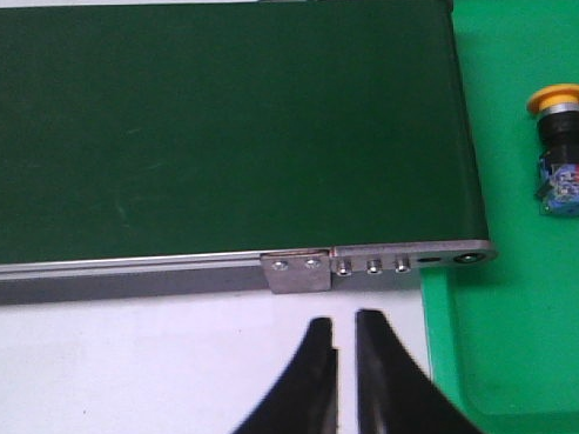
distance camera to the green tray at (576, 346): 32.0 centimeters
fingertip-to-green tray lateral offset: right by 12.5 centimeters
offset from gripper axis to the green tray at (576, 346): right by 12.5 centimeters; down by 11.6 centimeters
